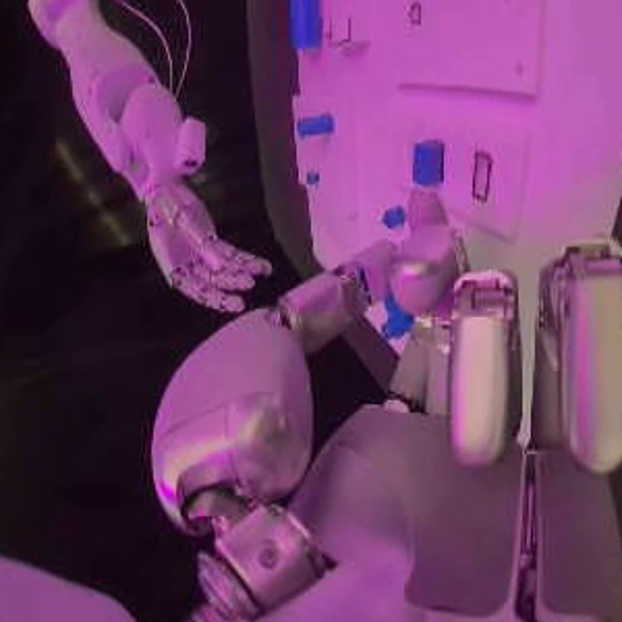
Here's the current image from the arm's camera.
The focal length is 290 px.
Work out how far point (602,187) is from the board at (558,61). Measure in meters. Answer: Close to 0.054 meters.
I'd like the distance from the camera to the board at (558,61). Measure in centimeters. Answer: Somewhere near 7.2 centimeters.
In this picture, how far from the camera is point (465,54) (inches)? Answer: I'd estimate 4.5 inches.
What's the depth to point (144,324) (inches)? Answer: Roughly 38.9 inches.
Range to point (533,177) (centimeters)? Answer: Maybe 10.8 centimeters.
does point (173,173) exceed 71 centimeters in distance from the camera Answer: No.
